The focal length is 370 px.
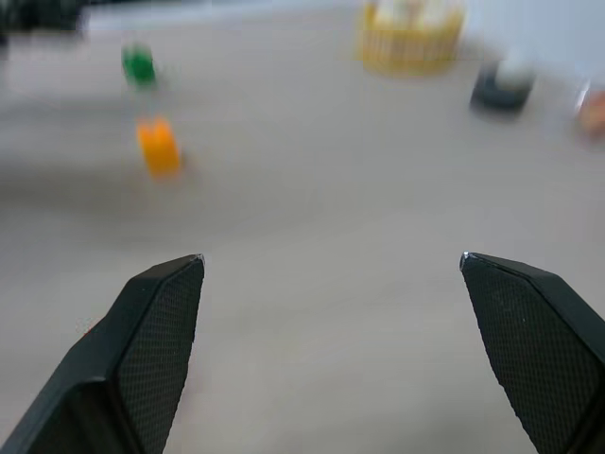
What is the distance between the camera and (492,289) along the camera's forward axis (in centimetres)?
8.6

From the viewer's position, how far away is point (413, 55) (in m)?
0.546

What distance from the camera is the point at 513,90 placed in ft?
1.468

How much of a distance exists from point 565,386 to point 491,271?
0.096ft

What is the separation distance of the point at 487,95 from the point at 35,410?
520 millimetres

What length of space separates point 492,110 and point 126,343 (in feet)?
1.660

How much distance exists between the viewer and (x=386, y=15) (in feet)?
1.744

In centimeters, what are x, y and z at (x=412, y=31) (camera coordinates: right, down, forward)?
(16.2, -27.5, 52.1)

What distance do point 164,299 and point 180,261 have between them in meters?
0.017

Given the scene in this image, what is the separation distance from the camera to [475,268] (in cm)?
9.4

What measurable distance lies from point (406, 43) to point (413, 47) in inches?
0.46

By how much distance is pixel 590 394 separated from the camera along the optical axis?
0.059m

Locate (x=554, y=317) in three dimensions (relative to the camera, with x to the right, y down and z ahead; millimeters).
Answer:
(46, 16, 66)

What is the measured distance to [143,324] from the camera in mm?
64

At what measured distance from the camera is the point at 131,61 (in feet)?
1.609

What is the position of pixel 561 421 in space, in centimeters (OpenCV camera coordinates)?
(4.6, 3.4, 6.4)

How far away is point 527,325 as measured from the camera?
0.240 feet

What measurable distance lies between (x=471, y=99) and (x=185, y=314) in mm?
499
